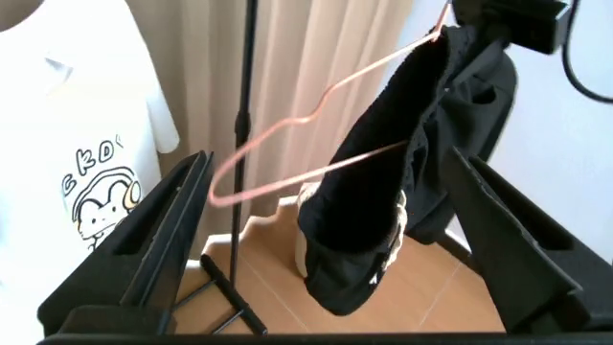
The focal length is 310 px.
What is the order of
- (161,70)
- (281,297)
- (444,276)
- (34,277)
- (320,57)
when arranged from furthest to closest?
1. (444,276)
2. (281,297)
3. (320,57)
4. (161,70)
5. (34,277)

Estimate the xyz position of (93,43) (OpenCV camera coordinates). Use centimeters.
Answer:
(-28.7, -17.4, 41.9)

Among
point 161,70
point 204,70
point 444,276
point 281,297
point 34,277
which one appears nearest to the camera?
point 34,277

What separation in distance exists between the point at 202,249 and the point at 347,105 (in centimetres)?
87.2

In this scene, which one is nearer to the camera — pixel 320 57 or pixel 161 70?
pixel 161 70

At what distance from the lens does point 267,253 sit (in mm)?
1365

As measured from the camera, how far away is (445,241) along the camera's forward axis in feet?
5.084

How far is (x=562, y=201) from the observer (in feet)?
3.640

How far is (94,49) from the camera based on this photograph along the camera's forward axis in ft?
1.387

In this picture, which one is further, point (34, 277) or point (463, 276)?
point (463, 276)

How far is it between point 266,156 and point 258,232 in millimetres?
411

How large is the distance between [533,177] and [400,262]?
2.122ft

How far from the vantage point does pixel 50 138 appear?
36.2cm

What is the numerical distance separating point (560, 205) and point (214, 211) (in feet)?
4.220

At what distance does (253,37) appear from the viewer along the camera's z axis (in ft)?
1.734

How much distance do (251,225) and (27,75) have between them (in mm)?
1194

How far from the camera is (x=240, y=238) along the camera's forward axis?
1.398 m

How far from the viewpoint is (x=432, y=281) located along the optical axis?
1409mm

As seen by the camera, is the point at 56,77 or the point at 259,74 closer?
the point at 56,77

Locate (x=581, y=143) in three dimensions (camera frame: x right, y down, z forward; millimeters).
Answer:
(902, -93, 1009)

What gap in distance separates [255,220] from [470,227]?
137.1 cm

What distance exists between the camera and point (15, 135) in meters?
0.308

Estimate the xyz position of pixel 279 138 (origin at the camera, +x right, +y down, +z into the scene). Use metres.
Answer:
(-0.095, -0.124, 1.155)
